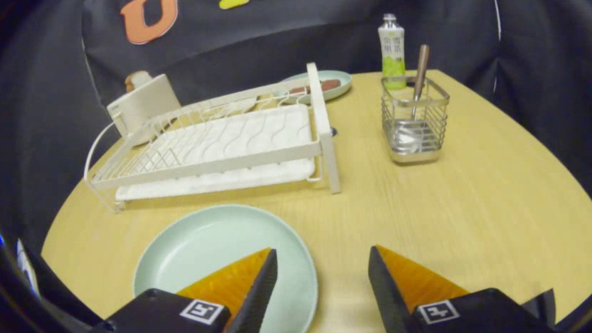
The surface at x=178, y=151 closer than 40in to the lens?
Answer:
Yes
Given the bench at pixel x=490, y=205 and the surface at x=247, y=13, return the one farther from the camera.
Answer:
Looks like the surface at x=247, y=13.
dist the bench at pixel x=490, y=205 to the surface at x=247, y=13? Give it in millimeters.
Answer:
Straight line: 857mm.
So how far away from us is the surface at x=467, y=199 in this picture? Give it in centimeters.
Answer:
19.7cm or so.
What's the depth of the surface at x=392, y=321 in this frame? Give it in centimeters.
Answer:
Maybe 7.5cm.
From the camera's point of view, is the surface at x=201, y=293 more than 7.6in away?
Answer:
No
